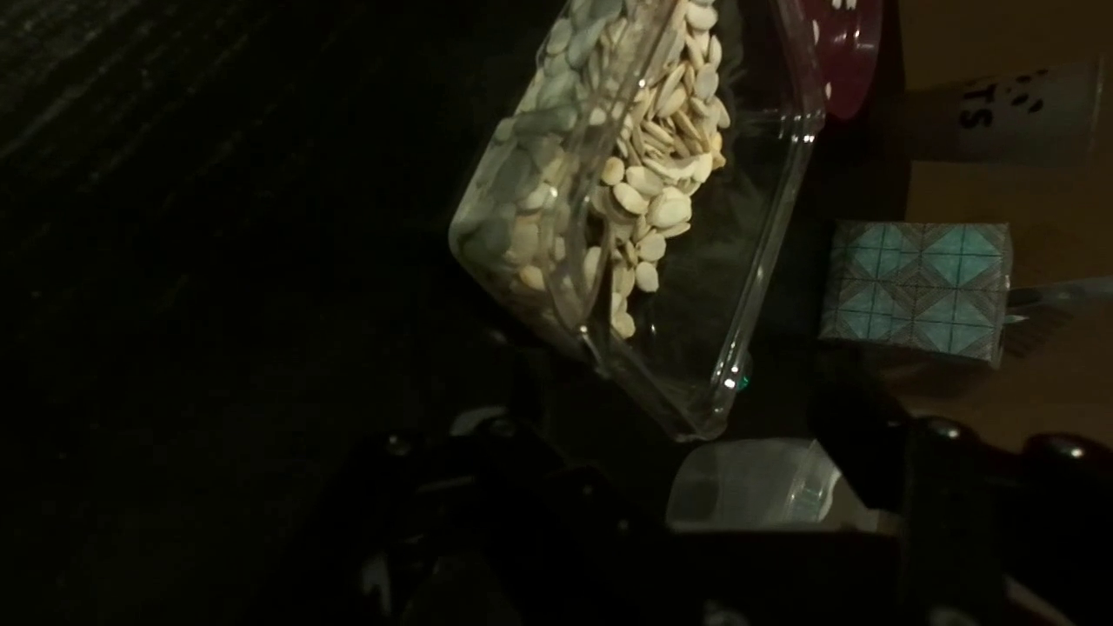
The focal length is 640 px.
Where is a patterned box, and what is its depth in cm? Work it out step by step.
Location: (917, 279)
Edge pixels: (909, 347), (927, 224)
Apparent span = sqrt((927 - 909)**2 + (347 - 224)**2) = 124 px
True span ~ 10.1 cm
Depth = focal length * true span / apparent span = 640 * 10.1 / 124 = 52.1 cm
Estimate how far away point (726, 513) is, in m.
0.34
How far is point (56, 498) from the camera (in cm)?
14.1
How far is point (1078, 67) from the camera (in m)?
0.52
